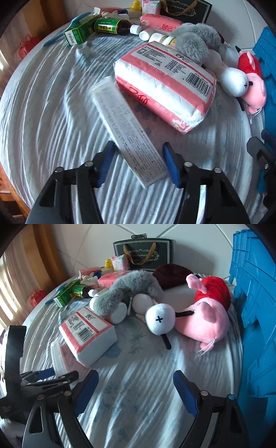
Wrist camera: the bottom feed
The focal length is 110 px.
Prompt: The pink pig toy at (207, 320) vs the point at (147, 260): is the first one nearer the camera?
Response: yes

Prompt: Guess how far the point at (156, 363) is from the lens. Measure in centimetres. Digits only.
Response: 18.0

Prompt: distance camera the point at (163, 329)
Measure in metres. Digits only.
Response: 0.173

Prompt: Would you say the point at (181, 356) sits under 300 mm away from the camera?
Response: yes

